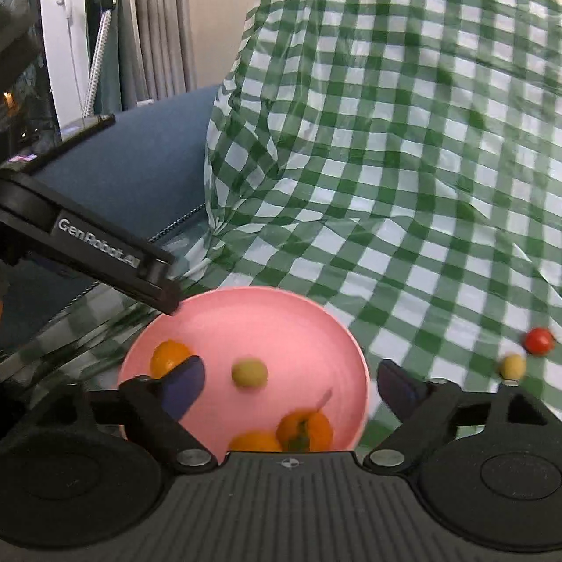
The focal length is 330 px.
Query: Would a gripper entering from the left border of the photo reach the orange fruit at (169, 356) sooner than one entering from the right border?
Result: Yes.
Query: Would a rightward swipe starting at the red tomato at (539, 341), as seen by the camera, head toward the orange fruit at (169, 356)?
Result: No.
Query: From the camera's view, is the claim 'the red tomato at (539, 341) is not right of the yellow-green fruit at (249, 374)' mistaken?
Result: Yes.
